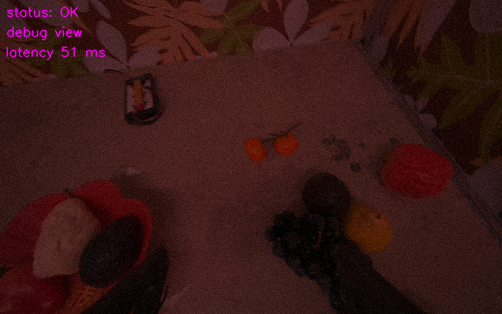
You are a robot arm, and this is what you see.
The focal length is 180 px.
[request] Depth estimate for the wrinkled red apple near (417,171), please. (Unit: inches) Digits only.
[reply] 9.2
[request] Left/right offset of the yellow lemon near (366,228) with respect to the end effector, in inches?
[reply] right: 5.6
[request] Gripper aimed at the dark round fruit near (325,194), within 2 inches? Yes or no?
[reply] no
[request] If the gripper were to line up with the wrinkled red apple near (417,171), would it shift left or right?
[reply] right
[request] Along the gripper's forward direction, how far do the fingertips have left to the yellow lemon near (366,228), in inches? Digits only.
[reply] 3.5
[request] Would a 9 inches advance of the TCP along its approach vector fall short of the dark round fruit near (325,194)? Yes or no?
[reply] no
